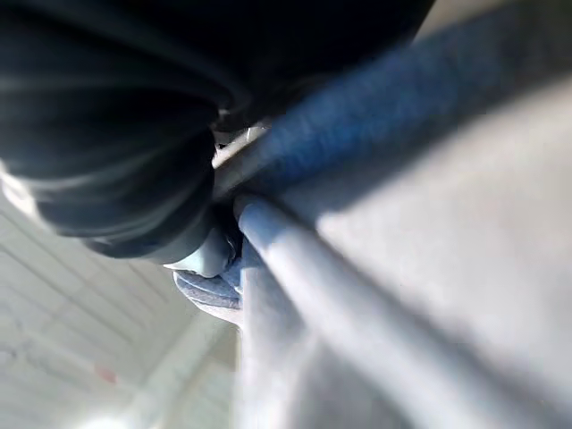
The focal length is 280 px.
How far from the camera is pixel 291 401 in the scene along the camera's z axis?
5.7 cm

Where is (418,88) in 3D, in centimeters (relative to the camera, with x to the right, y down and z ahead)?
(3.7, -3.5, 7.2)

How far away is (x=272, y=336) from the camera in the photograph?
0.224 ft

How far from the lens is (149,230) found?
0.063 meters

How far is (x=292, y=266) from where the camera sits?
7.3cm

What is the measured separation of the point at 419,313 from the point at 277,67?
0.063m

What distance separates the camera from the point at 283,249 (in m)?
0.077

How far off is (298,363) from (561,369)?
0.048 m

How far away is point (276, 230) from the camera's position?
0.079 meters

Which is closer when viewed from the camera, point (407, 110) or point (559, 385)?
point (559, 385)

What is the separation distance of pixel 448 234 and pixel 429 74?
0.131 feet

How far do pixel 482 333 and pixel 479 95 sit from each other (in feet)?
0.192

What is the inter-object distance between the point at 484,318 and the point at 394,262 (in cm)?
2.2

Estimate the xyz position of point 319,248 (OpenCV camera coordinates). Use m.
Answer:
(0.012, 0.005, 0.075)

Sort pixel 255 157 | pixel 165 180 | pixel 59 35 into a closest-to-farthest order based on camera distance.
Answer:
1. pixel 59 35
2. pixel 165 180
3. pixel 255 157

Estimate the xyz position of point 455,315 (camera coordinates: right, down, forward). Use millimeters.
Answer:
(42, 20, 64)

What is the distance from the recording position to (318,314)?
0.064 meters

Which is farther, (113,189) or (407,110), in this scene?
(407,110)

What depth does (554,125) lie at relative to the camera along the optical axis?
6.1 cm

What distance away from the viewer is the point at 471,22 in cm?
6.7

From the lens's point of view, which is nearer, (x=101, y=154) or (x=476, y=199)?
(x=101, y=154)

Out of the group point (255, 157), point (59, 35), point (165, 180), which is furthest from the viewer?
point (255, 157)
